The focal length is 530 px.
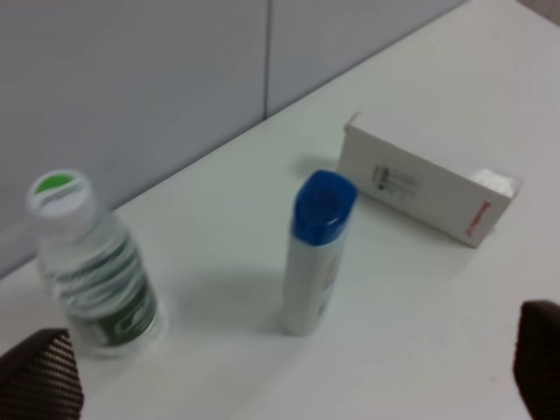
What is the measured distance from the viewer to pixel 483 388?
0.384 metres

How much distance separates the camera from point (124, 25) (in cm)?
36.0

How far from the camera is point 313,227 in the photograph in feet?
0.944

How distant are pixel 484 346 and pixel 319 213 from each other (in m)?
0.201

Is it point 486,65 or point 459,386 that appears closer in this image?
point 459,386

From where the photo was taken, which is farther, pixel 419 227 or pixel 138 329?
pixel 419 227

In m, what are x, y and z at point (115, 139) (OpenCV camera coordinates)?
(-0.127, -0.052, 0.418)

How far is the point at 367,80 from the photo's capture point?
587 millimetres

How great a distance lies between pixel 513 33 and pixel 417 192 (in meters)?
0.319

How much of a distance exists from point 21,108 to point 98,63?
0.058 m

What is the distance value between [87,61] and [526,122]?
1.432ft

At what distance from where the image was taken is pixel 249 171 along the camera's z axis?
1.616ft

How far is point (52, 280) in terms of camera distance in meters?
0.296

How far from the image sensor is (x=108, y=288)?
313 mm

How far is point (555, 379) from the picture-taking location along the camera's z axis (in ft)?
0.325

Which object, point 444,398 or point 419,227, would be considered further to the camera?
point 419,227

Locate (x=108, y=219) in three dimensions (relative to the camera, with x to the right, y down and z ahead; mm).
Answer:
(-96, 7, 304)
